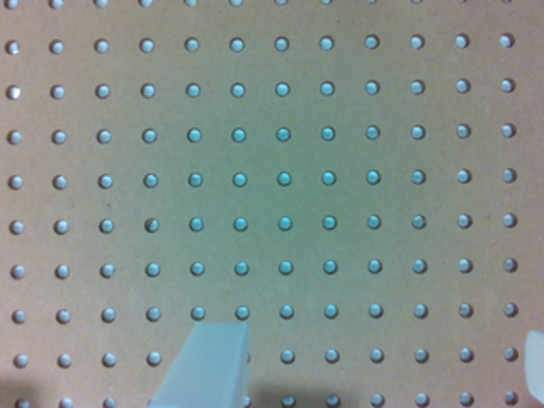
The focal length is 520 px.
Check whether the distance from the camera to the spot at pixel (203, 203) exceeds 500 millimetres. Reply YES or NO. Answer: NO.
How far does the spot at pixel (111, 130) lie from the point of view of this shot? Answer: 29.7 centimetres.
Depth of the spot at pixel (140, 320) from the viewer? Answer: 29.9 centimetres.
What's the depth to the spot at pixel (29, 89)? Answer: 29.7 centimetres.
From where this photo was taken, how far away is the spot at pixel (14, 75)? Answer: 29.7 centimetres.
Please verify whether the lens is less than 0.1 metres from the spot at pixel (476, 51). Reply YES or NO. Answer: NO.
